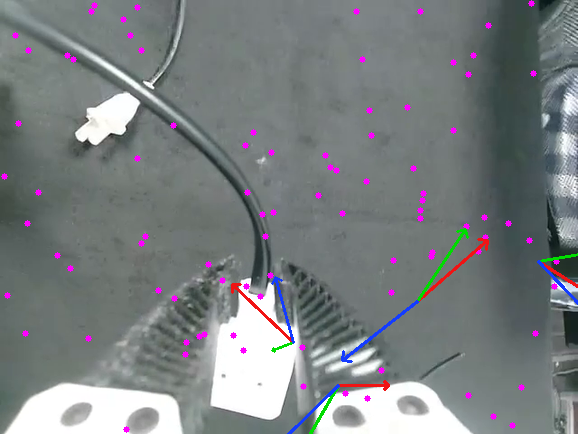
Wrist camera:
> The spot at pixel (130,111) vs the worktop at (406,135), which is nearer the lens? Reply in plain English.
The spot at pixel (130,111) is closer.
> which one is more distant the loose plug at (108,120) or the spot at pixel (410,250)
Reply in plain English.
The spot at pixel (410,250) is farther.
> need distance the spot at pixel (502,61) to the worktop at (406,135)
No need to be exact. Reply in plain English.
Close to 16 cm.
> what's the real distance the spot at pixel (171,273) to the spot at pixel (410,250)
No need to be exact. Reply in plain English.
Estimated: 20 cm.
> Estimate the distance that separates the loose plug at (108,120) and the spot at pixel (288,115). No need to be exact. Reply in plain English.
Just about 12 cm.
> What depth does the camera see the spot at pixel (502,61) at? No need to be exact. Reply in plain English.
The spot at pixel (502,61) sits about 41 cm away.
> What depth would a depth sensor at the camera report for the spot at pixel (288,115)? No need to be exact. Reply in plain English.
Roughly 31 cm.
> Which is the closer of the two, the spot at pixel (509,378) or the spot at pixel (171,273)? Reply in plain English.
That would be the spot at pixel (171,273).
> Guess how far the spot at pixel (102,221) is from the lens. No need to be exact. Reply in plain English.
It's about 25 cm away.
